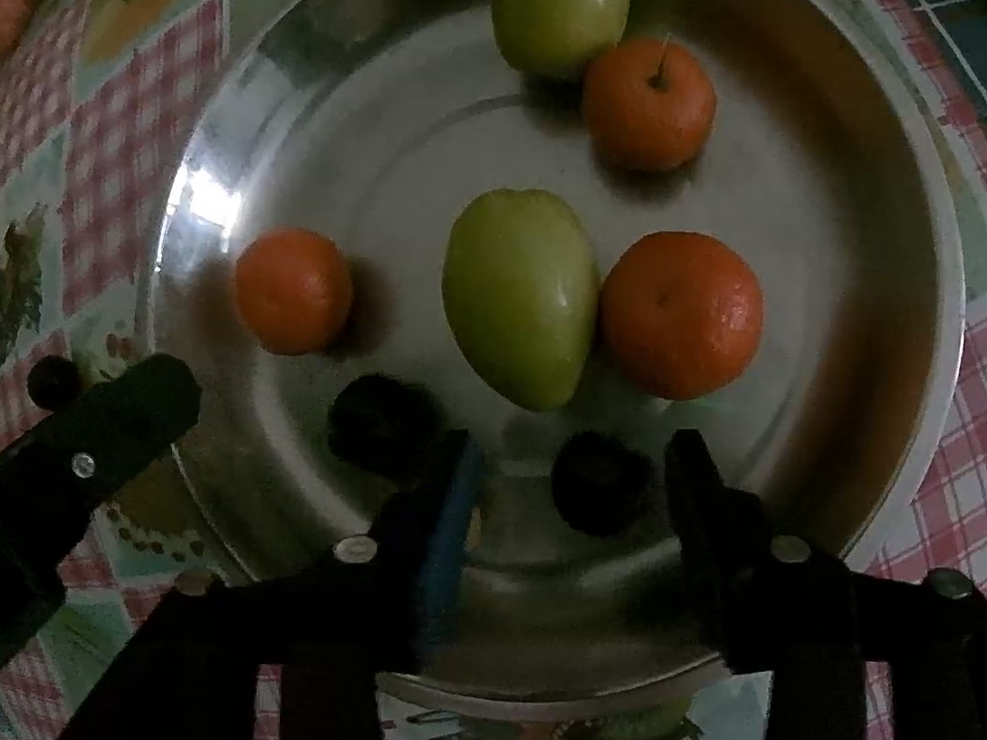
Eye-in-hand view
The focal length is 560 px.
In this picture, the metal bowl at (376, 107) is positioned, with respect to the dark fruit at (597, 479), to the left.
Vertical direction in the photo, the dark fruit at (597, 479) to the metal bowl at (376, 107): up.
